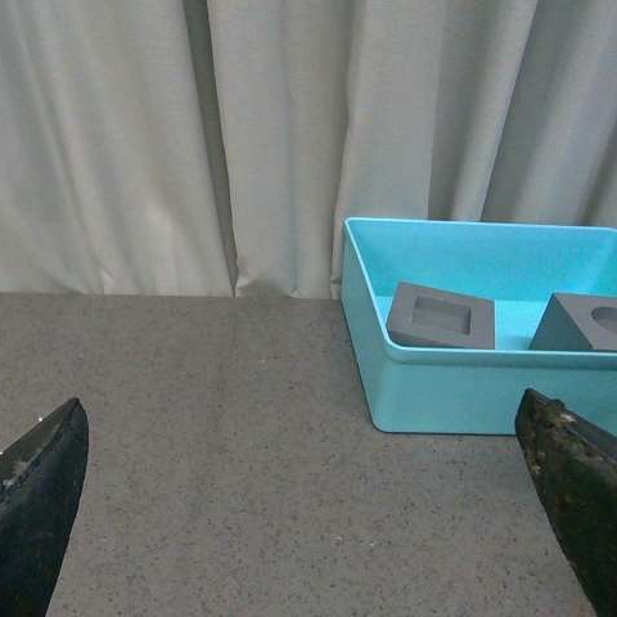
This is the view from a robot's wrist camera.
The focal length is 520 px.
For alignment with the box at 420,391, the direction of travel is right.
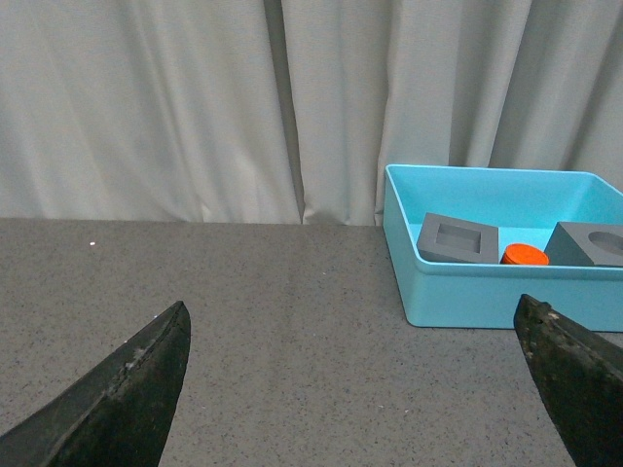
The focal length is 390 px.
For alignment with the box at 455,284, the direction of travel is right.
